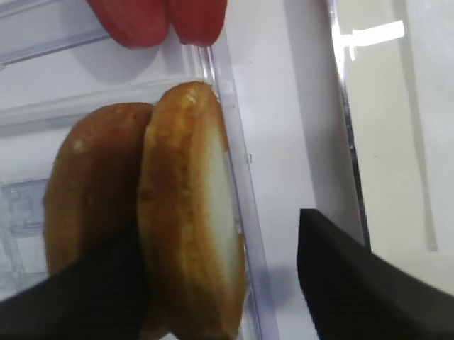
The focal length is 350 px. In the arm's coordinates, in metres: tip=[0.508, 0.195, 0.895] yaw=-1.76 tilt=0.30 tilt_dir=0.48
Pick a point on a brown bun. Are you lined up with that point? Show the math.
Brown bun: pixel (193, 249)
Going straight down, the gripper lands at: (230, 233)
Offset right in the picture ~ -0.006 m
Offset up in the picture ~ 0.004 m
Picture right, in the arm's axes = (cos(yaw), sin(yaw)) = (cos(-1.76), sin(-1.76)) = (-0.188, -0.982)
Picture up, in the arm's axes = (-sin(yaw), cos(yaw)) = (0.982, -0.188)
Move = offset right * picture right + offset up * picture up = -0.006 * (-0.188, -0.982) + 0.004 * (0.982, -0.188) = (0.005, 0.005) m
Goal = tip + move = (0.508, 0.195) + (0.005, 0.005) = (0.513, 0.200) m
Distance to move = sqrt(0.005**2 + 0.005**2) = 0.007 m
Lined up (within 0.02 m)? 0.007 < 0.02, so yes
